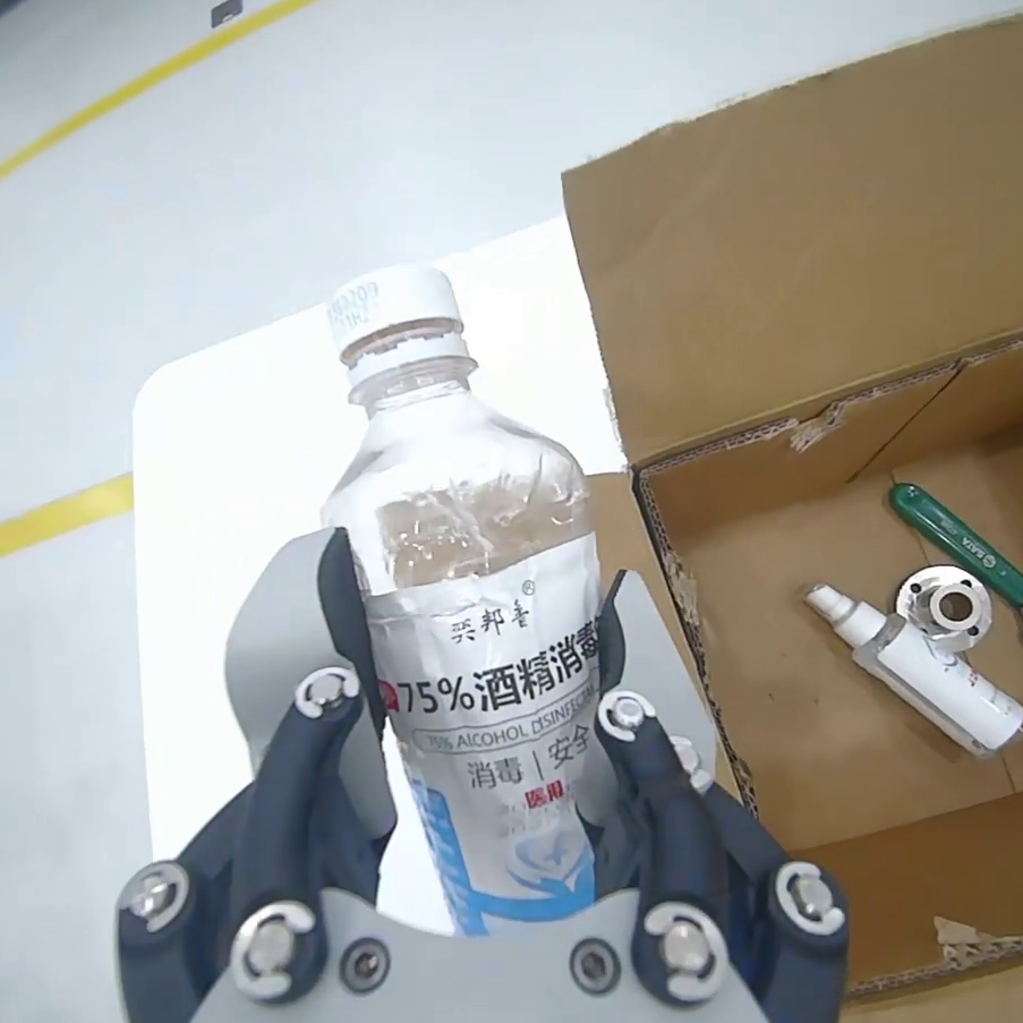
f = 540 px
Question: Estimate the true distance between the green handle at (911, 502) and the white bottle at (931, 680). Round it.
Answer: approximately 12 centimeters

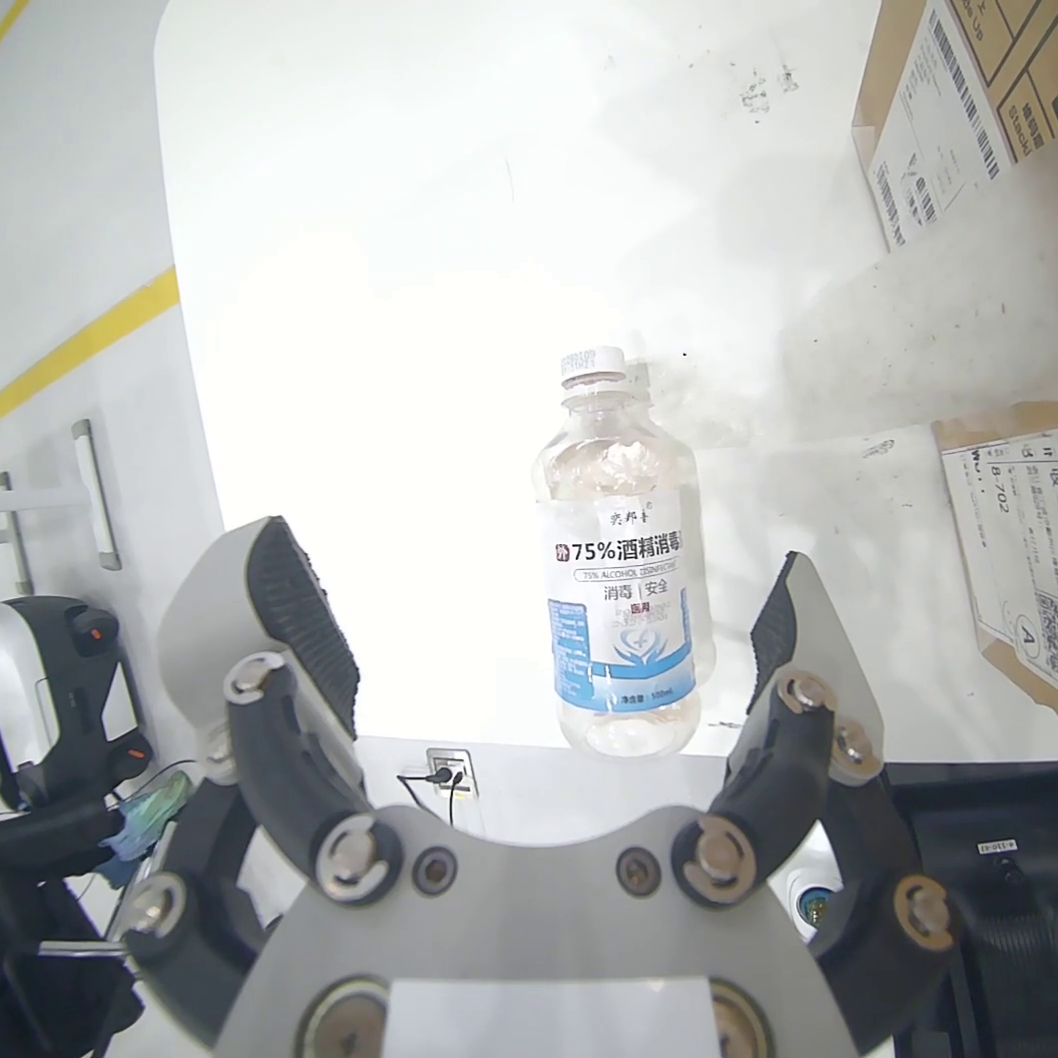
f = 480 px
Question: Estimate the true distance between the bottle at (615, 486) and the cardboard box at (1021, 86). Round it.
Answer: approximately 15 centimeters

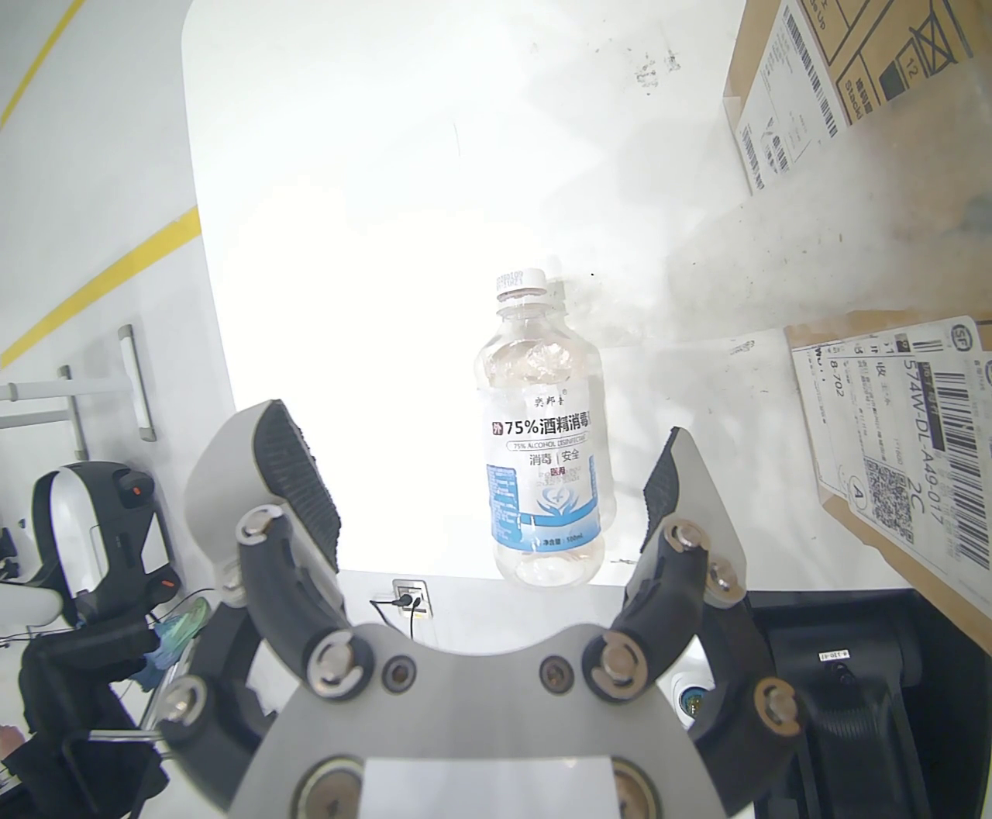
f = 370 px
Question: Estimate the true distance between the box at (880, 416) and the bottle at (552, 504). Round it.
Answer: approximately 14 centimeters

